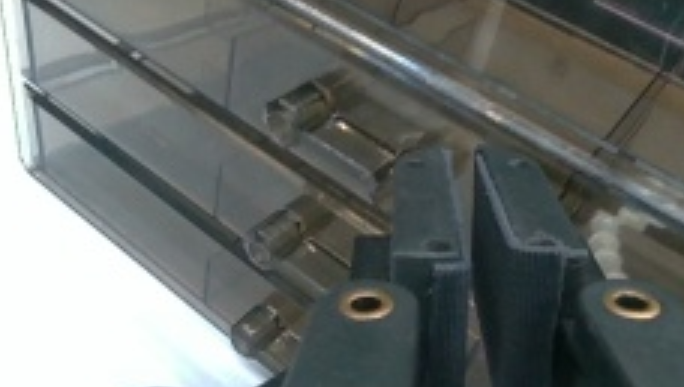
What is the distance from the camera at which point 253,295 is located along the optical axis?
17.2cm

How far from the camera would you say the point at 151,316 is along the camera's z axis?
7.50 inches

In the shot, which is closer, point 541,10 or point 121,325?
point 121,325

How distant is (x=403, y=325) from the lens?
65 mm

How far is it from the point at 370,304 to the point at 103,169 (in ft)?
0.466

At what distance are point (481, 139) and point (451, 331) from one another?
3.0 centimetres

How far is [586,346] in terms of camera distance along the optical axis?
6.4cm

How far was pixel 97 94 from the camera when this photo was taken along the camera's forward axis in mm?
177

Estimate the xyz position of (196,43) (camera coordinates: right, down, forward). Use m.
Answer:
(-0.031, -0.033, 0.145)

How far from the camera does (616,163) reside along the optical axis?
0.273 ft

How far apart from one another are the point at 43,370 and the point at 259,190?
0.075 m

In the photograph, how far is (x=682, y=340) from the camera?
2.36 inches

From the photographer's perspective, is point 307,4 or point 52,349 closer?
point 307,4

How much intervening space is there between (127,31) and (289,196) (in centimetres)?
5.7

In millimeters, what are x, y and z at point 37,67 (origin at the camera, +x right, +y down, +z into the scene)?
(-84, -35, 189)

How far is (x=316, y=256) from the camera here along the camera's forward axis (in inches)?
5.77

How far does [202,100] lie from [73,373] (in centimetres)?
7.9

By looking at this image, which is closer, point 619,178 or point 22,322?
point 619,178

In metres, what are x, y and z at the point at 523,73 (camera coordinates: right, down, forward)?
(0.066, -0.043, 0.229)

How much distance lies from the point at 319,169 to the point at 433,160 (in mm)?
47

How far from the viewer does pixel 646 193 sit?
0.085 m

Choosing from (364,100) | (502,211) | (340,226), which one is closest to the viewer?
(502,211)

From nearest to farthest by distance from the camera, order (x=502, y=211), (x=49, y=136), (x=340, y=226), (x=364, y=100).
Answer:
(x=502, y=211) < (x=364, y=100) < (x=340, y=226) < (x=49, y=136)
